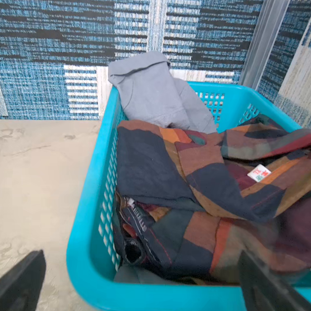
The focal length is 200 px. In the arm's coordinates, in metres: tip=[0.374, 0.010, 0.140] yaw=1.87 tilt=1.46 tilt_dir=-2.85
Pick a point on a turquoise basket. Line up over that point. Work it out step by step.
Turquoise basket: pixel (87, 237)
Spot straight below the gripper: (137, 289)
Gap right in the image ≈ -0.031 m
Gap up in the image ≈ 0.026 m
Image right, in the arm's axes = (cos(yaw), sin(yaw)) = (cos(1.87), sin(1.87)) = (-0.295, 0.956)
Image up, in the arm's axes = (-sin(yaw), cos(yaw)) = (-0.956, -0.295)
Move = gap right × image right + gap up × image up = -0.031 × (-0.295, 0.956) + 0.026 × (-0.956, -0.295) = (-0.016, -0.037) m
Goal = tip + move = (0.374, 0.010) + (-0.016, -0.037) = (0.358, -0.027) m
Distance to move = √((-0.016)² + (-0.037)²) = 0.040 m
Lined up already (within 0.02 m)? 0.040 ≥ 0.02, so no
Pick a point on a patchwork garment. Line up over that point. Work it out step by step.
Patchwork garment: pixel (229, 191)
Spot straight below the gripper: (137, 289)
Gap right in the image ≈ 0.085 m
Gap up in the image ≈ 0.084 m
Image right, in the arm's axes = (cos(yaw), sin(yaw)) = (cos(1.87), sin(1.87)) = (-0.295, 0.956)
Image up, in the arm's axes = (-sin(yaw), cos(yaw)) = (-0.956, -0.295)
Move = gap right × image right + gap up × image up = 0.085 × (-0.295, 0.956) + 0.084 × (-0.956, -0.295) = (-0.105, 0.056) m
Goal = tip + move = (0.374, 0.010) + (-0.105, 0.056) = (0.269, 0.066) m
Distance to move = √((-0.105)² + 0.056²) = 0.119 m
Lined up already (within 0.02 m)? 0.119 ≥ 0.02, so no
